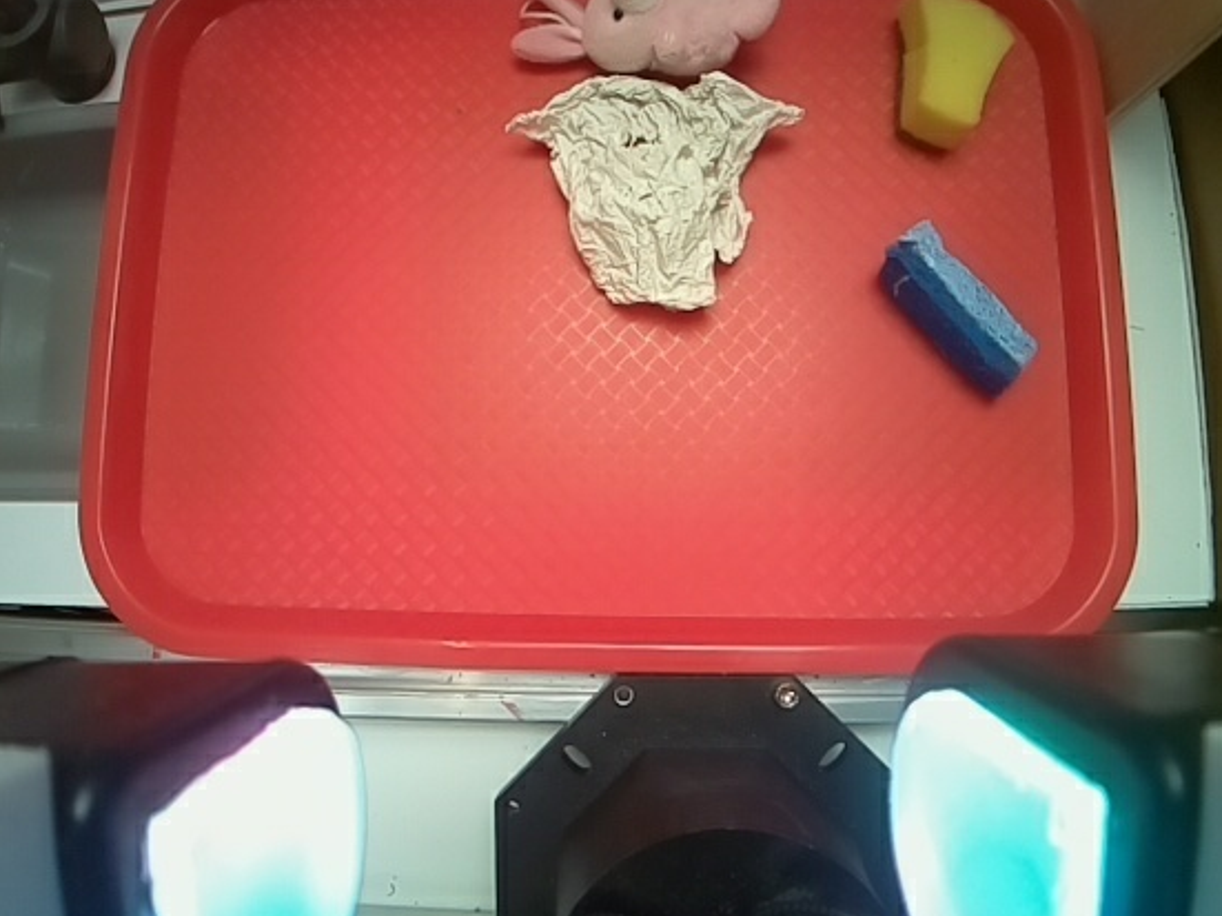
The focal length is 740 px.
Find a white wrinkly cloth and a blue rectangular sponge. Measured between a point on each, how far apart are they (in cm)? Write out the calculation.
White wrinkly cloth: at (655, 174), depth ≈ 29.1 cm
Blue rectangular sponge: at (959, 307), depth ≈ 27.5 cm
Difference across the image ≈ 12.8 cm
Depth difference = 29.1 − 27.5 = 1.6 cm
Distance = √(difference across the image² + depth difference²) = √(12.8² + 1.6²) = 12.9 cm
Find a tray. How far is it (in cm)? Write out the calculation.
Location: (369, 480)
Edge pixels: (96, 301), (1121, 301)
Apparent size = 1121 − 96 = 1025 px
Physical size ≈ 41.8 cm
Depth = focal length × physical size ÷ apparent size = 740 × 41.8 ÷ 1025 = 30.2 cm
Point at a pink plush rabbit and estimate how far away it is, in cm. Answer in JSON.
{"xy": [648, 9], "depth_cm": 29.2}
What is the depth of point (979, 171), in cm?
30.2
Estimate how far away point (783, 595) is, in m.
0.287
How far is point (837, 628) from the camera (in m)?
0.282
